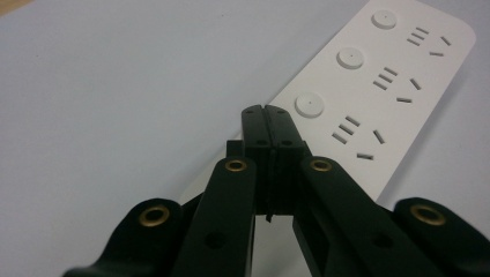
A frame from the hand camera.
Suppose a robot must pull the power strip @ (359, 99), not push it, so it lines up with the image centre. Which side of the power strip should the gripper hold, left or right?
left
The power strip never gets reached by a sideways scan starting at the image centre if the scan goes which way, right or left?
left
